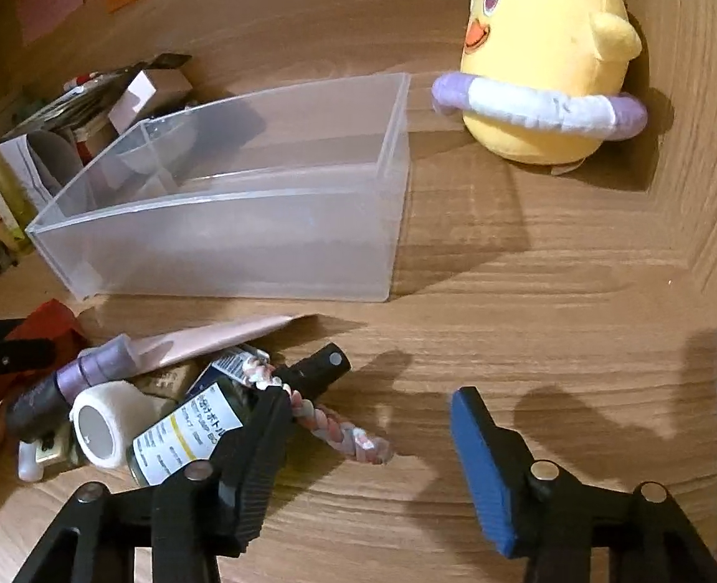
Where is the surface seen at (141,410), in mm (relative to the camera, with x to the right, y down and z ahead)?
(-99, 54, 150)

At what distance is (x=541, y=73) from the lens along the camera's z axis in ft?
0.609

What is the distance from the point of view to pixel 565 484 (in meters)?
0.067

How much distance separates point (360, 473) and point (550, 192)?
22.6 cm

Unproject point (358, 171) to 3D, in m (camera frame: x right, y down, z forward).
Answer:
(0.000, -0.096, 0.300)

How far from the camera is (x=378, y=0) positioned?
0.294m

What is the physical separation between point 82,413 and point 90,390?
1.2cm

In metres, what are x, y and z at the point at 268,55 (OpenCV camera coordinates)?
(-0.098, -0.253, 0.349)

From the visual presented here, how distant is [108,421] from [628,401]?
22.8cm

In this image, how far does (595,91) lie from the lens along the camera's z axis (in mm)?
181

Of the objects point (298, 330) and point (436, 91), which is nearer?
point (298, 330)

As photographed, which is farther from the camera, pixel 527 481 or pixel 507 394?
pixel 507 394

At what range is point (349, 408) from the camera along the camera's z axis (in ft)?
0.533

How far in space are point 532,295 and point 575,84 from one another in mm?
134

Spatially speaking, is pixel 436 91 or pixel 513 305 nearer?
pixel 513 305

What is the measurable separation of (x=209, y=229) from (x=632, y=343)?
0.715ft

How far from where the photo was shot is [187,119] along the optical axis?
0.974ft

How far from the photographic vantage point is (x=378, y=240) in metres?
0.169

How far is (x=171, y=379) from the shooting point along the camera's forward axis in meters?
0.175

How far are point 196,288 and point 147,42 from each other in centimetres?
34.9

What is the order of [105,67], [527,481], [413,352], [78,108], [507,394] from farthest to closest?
[105,67] → [78,108] → [413,352] → [507,394] → [527,481]

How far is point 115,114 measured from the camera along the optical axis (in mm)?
330

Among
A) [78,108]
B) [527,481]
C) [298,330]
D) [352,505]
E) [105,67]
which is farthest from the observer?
[105,67]
